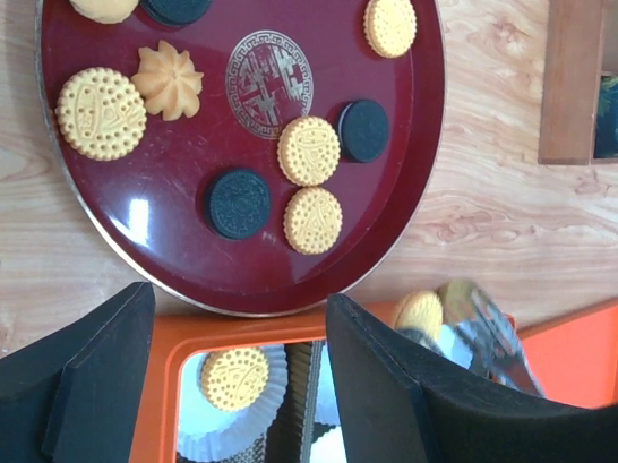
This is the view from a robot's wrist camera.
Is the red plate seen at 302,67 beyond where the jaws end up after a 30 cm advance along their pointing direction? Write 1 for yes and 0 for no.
0
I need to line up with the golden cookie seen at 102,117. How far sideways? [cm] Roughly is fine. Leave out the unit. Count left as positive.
+8
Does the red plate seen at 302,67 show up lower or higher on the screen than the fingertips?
higher
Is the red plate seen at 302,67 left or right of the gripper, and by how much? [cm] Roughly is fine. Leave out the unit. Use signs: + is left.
-4
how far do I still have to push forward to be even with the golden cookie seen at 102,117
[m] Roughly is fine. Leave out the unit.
0.13
